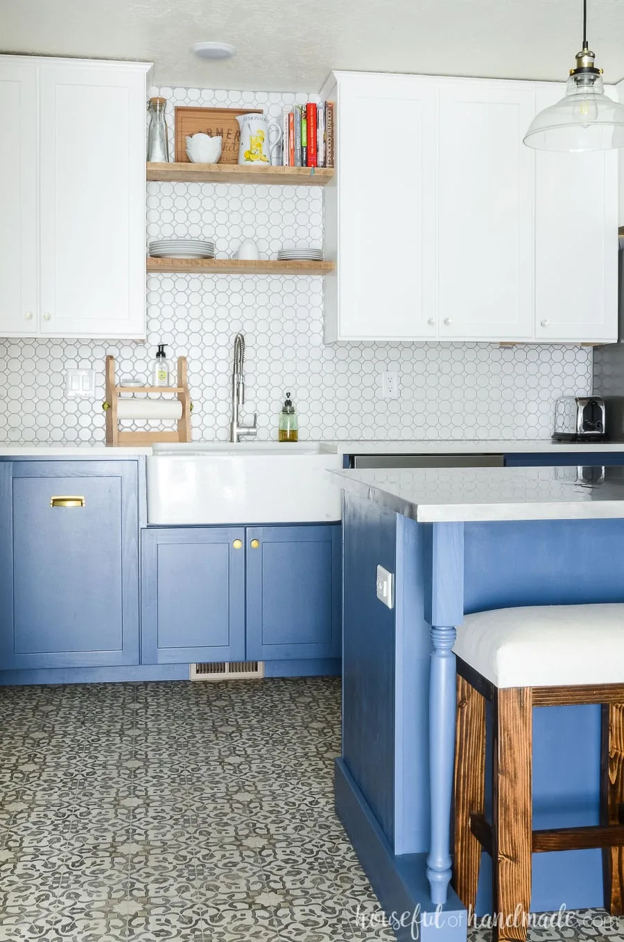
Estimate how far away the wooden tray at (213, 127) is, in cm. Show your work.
Edge pixels: (175, 110), (262, 113)
True span ≈ 39.5 cm
Span in the image = √((262 − 175)² + (113 − 110)²) = 87 px
Focal length ≈ 920 px
Depth = focal length × true span / span in the image = 920 × 39.5 / 87 = 417.7 cm
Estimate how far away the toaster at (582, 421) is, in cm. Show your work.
Edge pixels: (554, 418), (605, 418)
True span ≈ 24.2 cm
Span in the image = 605 − 554 = 51 px
Depth = focal length × true span / span in the image = 920 × 24.2 / 51 = 436.5 cm
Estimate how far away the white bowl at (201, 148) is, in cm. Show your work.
Edge pixels: (186, 148), (221, 148)
True span ≈ 15.6 cm
Span in the image = 221 − 186 = 35 px
Depth = focal length × true span / span in the image = 920 × 15.6 / 35 = 410.1 cm
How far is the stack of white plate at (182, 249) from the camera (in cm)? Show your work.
Edge pixels: (148, 249), (214, 249)
True span ≈ 28.8 cm
Span in the image = 214 − 148 = 66 px
Depth = focal length × true span / span in the image = 920 × 28.8 / 66 = 401.5 cm
